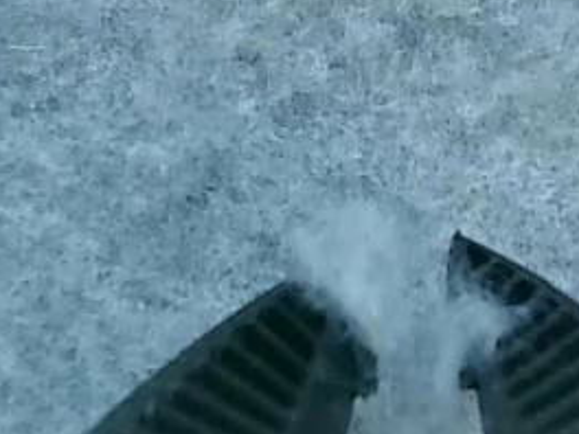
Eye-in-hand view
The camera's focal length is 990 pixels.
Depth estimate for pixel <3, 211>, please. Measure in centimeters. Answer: 14.7 cm
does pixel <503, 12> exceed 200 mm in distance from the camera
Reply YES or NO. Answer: NO
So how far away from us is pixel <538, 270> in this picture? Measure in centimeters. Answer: 13.1 cm
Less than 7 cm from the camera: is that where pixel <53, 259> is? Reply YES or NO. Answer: NO
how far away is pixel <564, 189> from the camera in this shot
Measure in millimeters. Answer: 129 mm
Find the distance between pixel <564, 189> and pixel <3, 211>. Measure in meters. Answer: 0.078 m
